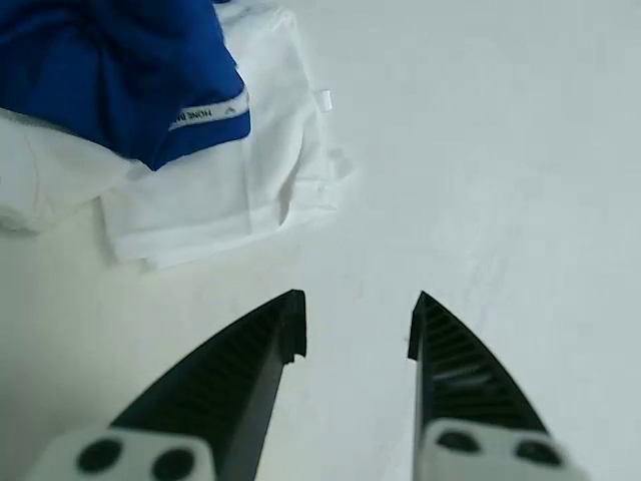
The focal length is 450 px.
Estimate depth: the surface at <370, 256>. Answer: Approx. 29.4 cm.
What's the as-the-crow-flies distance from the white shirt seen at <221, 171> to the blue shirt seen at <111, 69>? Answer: Approx. 8.6 cm.
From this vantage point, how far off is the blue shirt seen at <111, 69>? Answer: Approx. 27.1 cm.
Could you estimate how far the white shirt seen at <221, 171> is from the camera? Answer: Approx. 28.5 cm.
